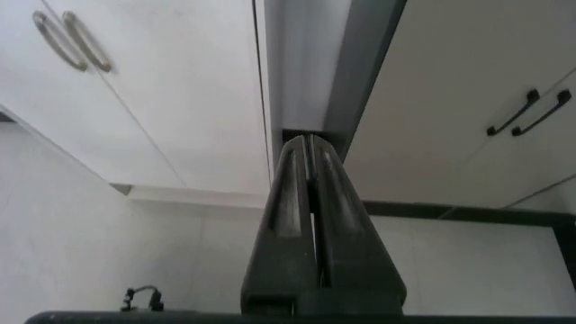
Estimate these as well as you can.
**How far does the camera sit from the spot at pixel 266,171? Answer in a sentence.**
The distance between the camera and the spot at pixel 266,171 comes out to 83.7cm.

